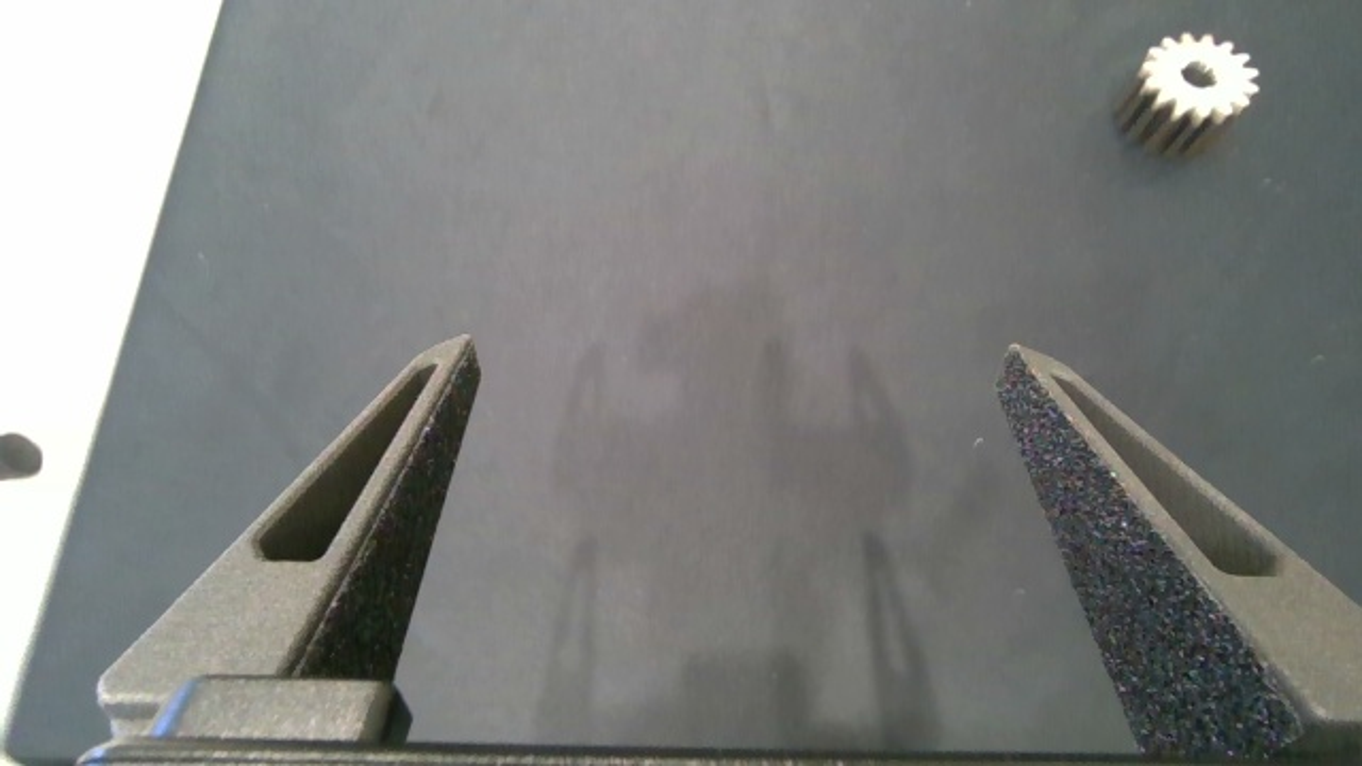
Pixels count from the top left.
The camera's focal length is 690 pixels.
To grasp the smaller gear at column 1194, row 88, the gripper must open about 1.5 in.
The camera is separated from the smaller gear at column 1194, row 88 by 10.7 in.
